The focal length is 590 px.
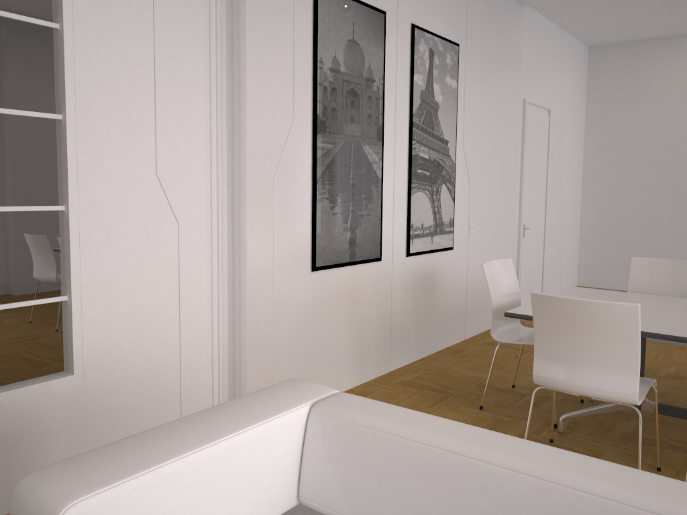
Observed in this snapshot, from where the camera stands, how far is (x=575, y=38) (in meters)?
8.12

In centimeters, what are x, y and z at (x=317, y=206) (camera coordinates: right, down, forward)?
(-16, -24, 375)

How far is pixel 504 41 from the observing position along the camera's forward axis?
5.89 m

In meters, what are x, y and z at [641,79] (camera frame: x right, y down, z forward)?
(4.13, -2.29, 8.23)

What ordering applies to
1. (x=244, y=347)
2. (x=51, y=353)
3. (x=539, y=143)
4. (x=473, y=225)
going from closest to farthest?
(x=51, y=353)
(x=244, y=347)
(x=473, y=225)
(x=539, y=143)

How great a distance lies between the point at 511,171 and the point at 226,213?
12.4ft

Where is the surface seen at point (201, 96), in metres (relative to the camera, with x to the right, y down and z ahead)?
(-0.76, -0.80, 3.20)

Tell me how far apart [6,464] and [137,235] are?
45.0 inches

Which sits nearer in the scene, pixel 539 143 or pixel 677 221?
pixel 539 143

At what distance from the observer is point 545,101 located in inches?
290

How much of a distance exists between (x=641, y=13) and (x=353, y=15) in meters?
4.77

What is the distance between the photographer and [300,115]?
3.59 meters

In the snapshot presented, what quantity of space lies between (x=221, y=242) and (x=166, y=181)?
0.47 m

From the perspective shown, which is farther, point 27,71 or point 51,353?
point 51,353

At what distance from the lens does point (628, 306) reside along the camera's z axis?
8.36ft

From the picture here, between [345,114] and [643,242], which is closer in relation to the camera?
[345,114]

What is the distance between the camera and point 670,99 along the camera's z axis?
804 centimetres

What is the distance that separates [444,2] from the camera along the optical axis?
488 cm

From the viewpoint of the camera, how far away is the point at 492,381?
4378 mm

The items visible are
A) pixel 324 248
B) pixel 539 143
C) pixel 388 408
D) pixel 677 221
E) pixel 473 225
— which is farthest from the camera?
pixel 677 221

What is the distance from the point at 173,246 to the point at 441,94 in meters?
2.76

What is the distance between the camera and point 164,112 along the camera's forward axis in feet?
9.92

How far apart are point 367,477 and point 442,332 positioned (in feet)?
13.0
